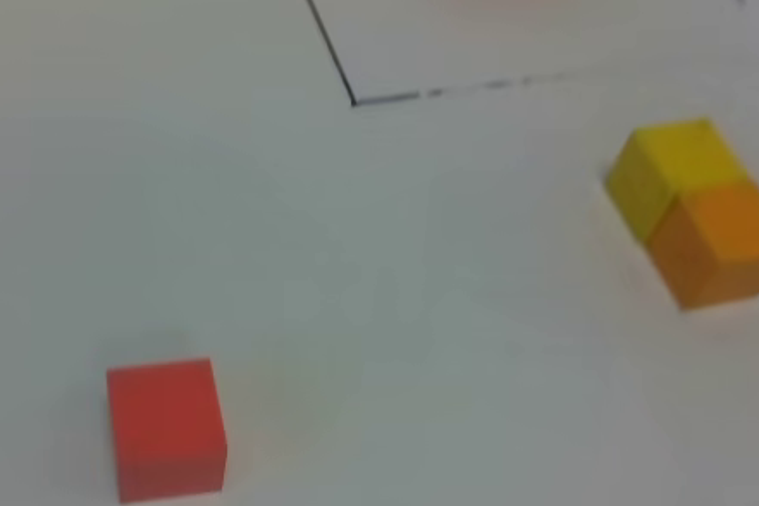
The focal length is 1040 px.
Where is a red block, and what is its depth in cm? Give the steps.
Pixel: (166, 407)
Opposite edges: (161, 365), (176, 497)
Size in pixels = √((176 − 161)² + (497 − 365)²) = 133 px
Actual size ≈ 5.2 cm
Distance from the camera = focal length × actual size ÷ size in pixels = 1040 × 5.2 ÷ 133 = 40.7 cm
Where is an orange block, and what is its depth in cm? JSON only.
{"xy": [723, 243], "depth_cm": 44.3}
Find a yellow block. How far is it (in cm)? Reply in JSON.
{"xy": [666, 162], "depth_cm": 46.5}
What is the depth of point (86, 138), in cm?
50.2
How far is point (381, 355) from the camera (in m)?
0.448
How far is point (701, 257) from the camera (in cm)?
45.1
